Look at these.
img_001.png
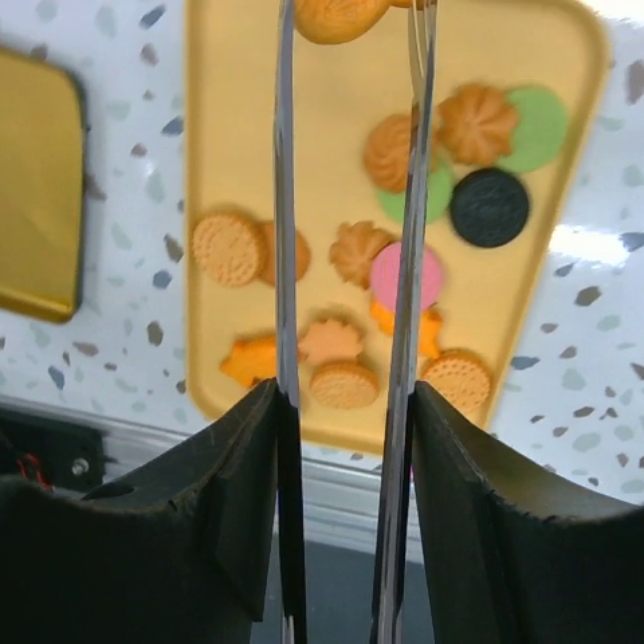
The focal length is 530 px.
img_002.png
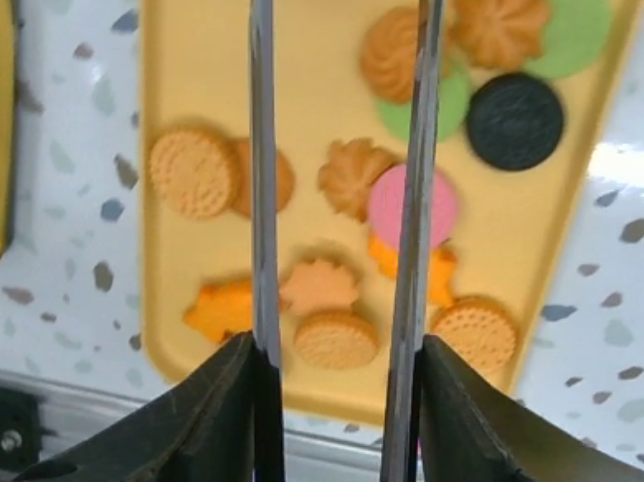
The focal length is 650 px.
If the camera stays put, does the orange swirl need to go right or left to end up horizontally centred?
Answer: left
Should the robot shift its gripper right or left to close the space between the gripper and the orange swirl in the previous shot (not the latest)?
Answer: right
